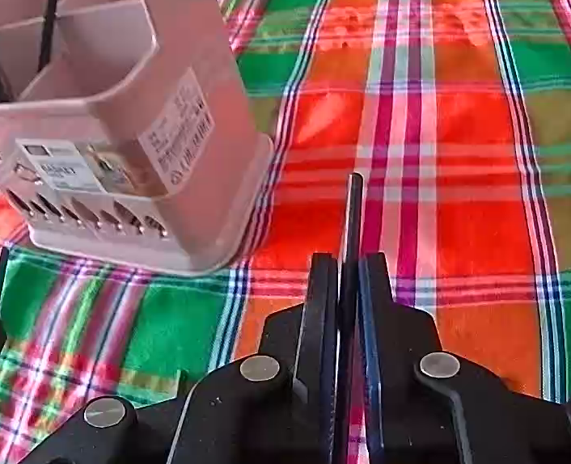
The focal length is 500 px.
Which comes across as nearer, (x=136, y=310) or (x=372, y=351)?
(x=372, y=351)

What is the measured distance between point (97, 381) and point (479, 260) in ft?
0.598

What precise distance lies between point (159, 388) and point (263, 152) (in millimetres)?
139

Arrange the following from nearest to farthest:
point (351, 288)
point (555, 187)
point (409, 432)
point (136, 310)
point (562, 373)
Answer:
1. point (409, 432)
2. point (351, 288)
3. point (562, 373)
4. point (555, 187)
5. point (136, 310)

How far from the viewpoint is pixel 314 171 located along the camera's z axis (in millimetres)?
261

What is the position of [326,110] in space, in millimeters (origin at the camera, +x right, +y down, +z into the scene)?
(24, -71, 286)

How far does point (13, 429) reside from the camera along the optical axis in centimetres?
21.1

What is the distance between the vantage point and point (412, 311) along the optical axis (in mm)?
99

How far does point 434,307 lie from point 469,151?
0.091 metres

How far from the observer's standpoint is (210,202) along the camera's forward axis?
0.746 ft

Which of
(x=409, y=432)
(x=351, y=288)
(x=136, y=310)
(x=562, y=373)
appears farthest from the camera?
(x=136, y=310)

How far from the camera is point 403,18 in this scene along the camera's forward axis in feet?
1.097

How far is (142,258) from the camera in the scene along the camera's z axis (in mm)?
249

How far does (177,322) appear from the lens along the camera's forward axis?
228 mm

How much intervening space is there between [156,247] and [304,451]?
181 mm

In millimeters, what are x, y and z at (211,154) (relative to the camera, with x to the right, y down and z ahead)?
(-34, -34, 223)

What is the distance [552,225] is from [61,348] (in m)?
0.244

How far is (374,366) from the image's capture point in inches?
3.18

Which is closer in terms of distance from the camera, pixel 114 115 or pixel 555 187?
pixel 114 115

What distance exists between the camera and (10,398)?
8.75 inches

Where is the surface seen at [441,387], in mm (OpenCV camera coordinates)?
(25, 26, 76)

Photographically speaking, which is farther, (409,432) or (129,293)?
(129,293)
